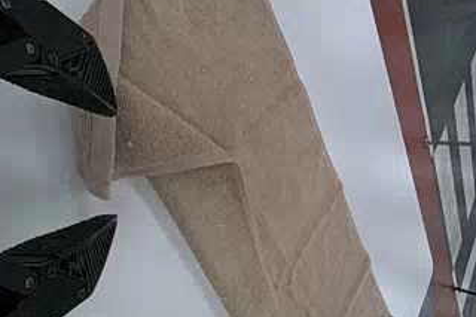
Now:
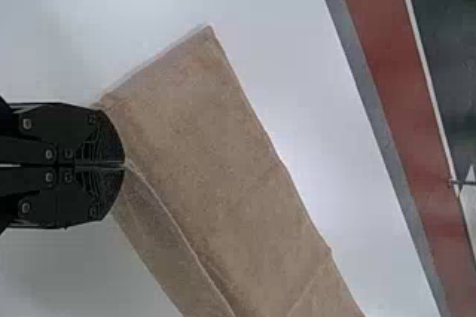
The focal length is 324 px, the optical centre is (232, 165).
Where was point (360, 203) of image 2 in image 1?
[372, 143]
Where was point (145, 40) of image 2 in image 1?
out of view
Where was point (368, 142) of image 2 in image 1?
[381, 79]
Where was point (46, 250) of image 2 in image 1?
[57, 171]
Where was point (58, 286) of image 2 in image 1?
[73, 215]
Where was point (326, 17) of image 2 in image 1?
out of view
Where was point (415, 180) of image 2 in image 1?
hidden
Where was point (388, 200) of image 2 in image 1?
[396, 142]
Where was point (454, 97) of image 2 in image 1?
[433, 58]
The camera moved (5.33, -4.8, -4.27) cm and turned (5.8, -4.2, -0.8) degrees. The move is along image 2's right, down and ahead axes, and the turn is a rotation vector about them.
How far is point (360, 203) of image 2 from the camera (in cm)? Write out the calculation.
Same point in image 1: (372, 143)
Lens distortion: small
With the camera's turn undone = (372, 143) rotated by (-5.8, 4.2, 0.8) degrees = (401, 178)
Shift in x = 401 - 360 = 41 px
Pixels from centre = 401 - 232 = 169 px
Depth = (focal length · move right - pixels from centre · move ahead) / shift = (324 · 5.33 - 169 · (-4.27)) / 41 = (1726.92 - (-721.63)) / 41 = 2448.55 / 41 = 59.7 cm
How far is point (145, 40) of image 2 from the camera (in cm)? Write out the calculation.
Same point in image 1: out of view, so can't triangulate
Estimated depth ≈ 33.1 cm
